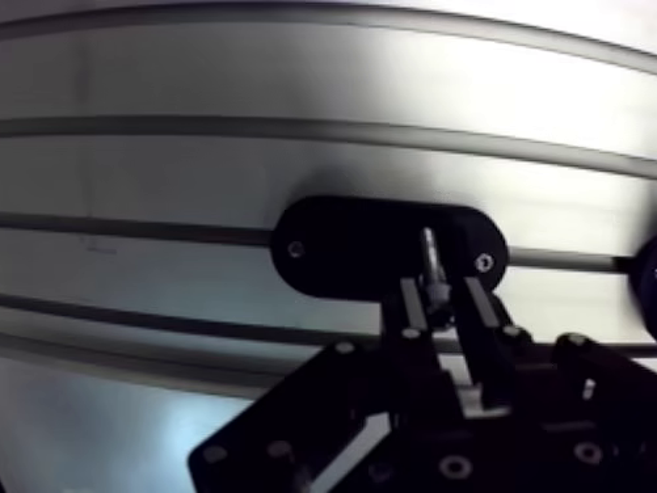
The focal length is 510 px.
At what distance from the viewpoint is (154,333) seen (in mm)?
249

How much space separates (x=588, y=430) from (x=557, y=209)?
149 millimetres

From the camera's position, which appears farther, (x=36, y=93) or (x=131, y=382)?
(x=131, y=382)

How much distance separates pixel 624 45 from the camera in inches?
7.15

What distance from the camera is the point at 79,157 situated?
0.217 m

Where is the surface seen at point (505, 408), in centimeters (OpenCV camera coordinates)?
(4.4, 4.0, 11.4)

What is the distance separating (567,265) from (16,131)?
0.286 m

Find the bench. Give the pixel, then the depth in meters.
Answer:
[190,157], 0.215 meters

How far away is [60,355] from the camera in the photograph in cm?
25.3

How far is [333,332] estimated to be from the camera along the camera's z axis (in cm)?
24.2

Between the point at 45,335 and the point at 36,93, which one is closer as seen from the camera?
the point at 36,93

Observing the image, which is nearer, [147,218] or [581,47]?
[581,47]

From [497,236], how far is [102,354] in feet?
0.700

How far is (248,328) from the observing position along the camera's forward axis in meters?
0.248

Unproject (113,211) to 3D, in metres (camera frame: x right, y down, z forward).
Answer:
(-0.103, -0.017, 0.225)

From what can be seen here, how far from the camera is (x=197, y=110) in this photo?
207 mm

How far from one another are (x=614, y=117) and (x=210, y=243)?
0.638 feet

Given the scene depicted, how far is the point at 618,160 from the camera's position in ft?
0.679
